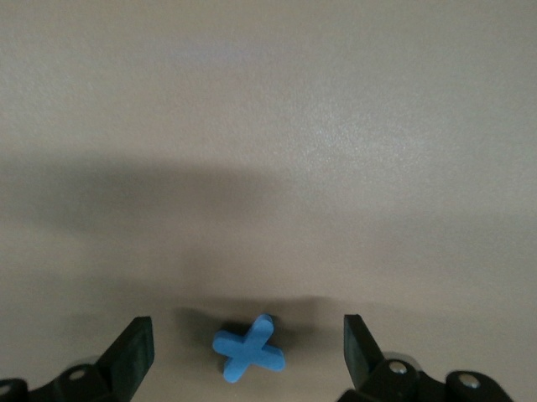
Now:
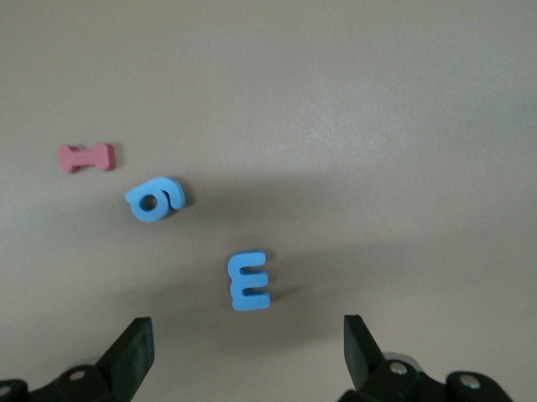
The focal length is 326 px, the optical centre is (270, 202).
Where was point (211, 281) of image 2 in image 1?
out of view
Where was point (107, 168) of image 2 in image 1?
out of view
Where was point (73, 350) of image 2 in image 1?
[361, 76]
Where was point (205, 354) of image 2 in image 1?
[512, 149]
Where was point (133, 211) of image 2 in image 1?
out of view
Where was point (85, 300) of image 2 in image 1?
[407, 17]
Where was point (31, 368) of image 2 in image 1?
[296, 76]
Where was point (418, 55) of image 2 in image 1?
out of view
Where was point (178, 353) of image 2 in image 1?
[484, 134]
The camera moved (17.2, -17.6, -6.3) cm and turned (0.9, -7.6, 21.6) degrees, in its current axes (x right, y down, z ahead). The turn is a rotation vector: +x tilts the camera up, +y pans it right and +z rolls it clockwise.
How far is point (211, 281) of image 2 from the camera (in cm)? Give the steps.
In image 1: out of view, so can't triangulate
Depth ≈ 21.1 cm
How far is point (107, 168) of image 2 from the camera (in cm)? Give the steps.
In image 1: out of view, so can't triangulate
Depth ≈ 20.1 cm
